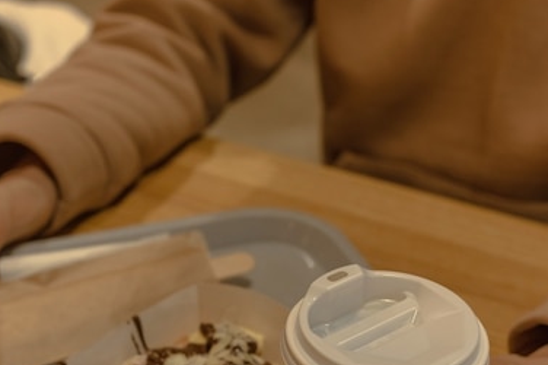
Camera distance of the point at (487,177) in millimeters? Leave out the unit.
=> 1018
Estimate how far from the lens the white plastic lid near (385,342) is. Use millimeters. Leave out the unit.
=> 654
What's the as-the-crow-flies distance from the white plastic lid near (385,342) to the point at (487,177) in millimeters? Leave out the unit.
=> 389
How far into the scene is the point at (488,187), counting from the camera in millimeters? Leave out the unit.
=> 1027
